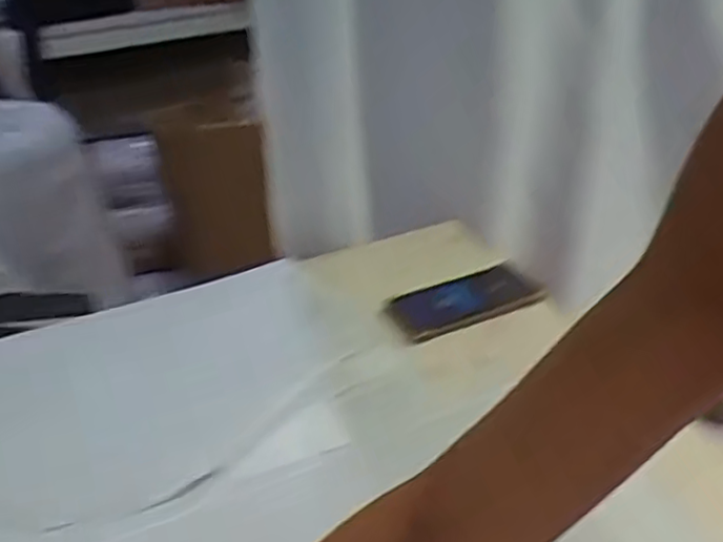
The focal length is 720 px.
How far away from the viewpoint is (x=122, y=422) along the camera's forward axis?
723 mm

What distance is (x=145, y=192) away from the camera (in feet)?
7.18

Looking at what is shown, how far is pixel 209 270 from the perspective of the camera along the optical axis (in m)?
2.27

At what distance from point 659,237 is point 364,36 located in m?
0.69

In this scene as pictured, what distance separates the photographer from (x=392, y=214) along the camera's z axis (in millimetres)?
1033

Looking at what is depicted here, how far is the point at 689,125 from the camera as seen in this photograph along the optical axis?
3.576 feet

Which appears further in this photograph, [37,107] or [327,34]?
[37,107]

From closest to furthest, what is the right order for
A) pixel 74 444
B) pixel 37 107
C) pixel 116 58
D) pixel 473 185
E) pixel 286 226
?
pixel 74 444, pixel 286 226, pixel 473 185, pixel 37 107, pixel 116 58

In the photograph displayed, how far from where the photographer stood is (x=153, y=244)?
6.521 feet

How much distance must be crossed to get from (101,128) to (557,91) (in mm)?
1380

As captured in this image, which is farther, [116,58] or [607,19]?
[116,58]

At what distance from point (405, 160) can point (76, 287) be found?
1164 millimetres

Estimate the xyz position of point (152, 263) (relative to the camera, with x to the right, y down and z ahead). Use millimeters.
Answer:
(-594, -22, 2036)

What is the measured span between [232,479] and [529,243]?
2.000 ft

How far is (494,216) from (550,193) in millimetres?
99

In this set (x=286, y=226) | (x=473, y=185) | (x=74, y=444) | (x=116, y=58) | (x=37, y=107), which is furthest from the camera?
(x=116, y=58)

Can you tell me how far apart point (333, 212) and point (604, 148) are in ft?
1.37

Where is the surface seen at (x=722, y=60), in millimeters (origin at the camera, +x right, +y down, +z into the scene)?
(527, -307, 1044)

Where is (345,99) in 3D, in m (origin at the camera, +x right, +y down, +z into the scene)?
(-0.021, -0.226, 0.941)

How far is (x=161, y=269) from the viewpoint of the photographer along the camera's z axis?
6.852ft

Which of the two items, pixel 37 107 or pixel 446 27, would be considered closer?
pixel 446 27

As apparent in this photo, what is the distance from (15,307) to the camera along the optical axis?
0.99 metres

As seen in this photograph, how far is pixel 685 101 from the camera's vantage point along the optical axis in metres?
1.07
